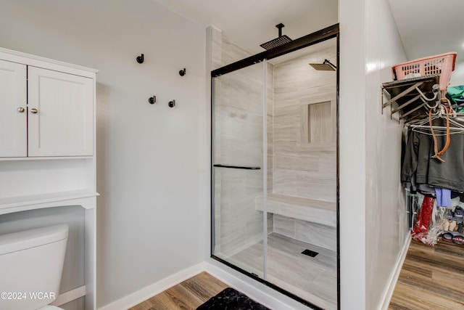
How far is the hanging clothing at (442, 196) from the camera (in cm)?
228.7
